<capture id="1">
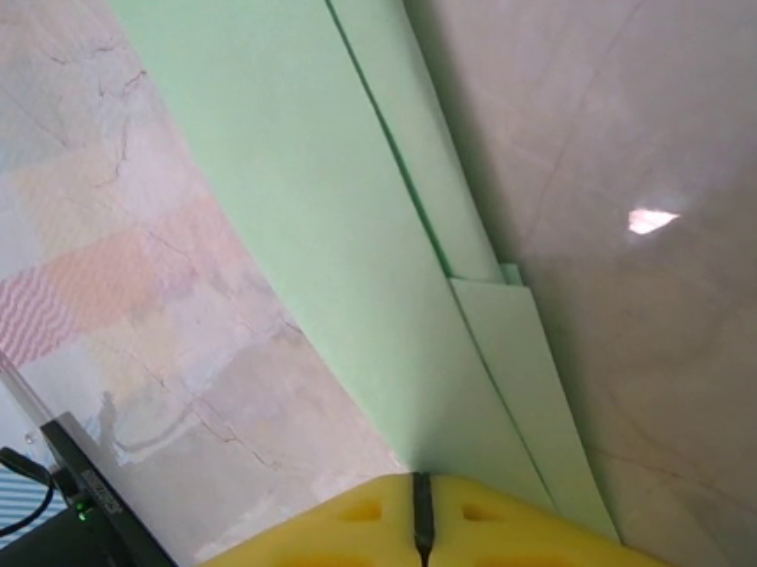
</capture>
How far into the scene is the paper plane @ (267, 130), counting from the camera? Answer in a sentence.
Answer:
The camera's distance to the paper plane @ (267, 130) comes out to 8.6 cm.
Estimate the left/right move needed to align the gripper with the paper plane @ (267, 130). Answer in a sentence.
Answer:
Lining my fingers up with the paper plane @ (267, 130) takes a sideways move of 2.0 cm left.
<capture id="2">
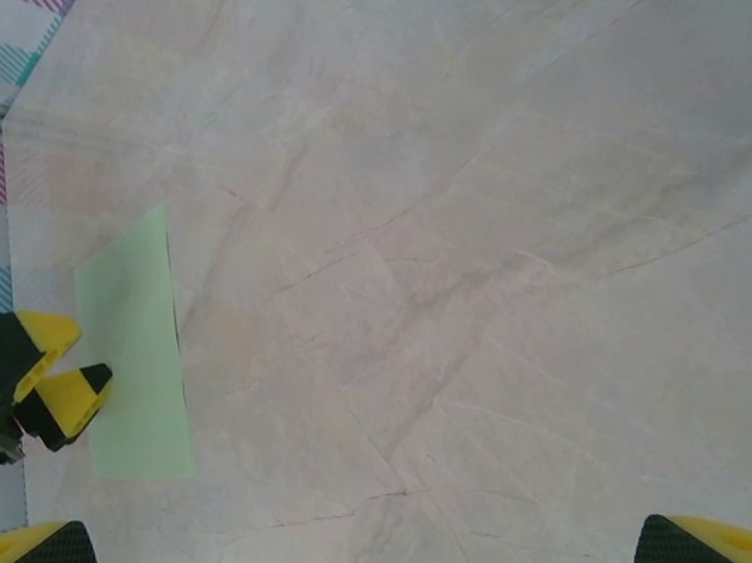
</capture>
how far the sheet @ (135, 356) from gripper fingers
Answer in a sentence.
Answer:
The gap from the gripper tips to the sheet @ (135, 356) is around 38.8 cm.
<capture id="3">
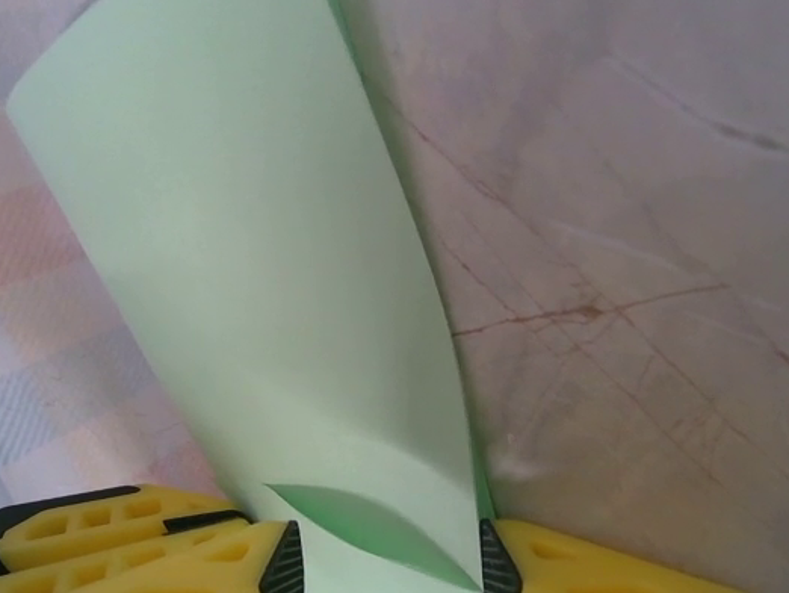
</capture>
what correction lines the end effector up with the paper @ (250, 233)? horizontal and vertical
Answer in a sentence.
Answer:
Getting the TCP in line with the paper @ (250, 233) takes 2.4 cm left and 4.1 cm up.
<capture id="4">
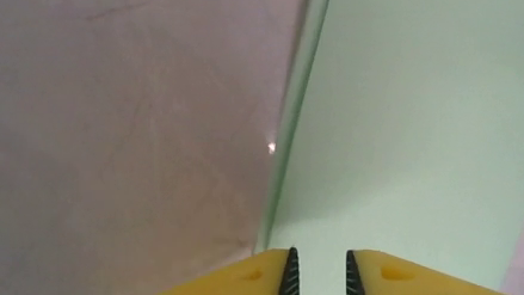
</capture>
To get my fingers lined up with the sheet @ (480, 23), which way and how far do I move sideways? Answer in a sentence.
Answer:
The left/right displacement of the sheet @ (480, 23) relative to the tool tip is 3.8 cm right.
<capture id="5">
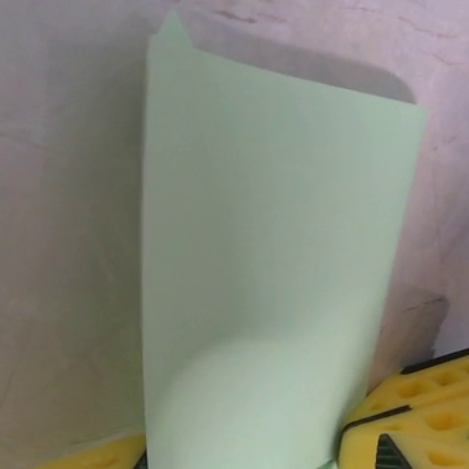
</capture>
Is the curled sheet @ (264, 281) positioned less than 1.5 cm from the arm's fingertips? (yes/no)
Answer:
No.
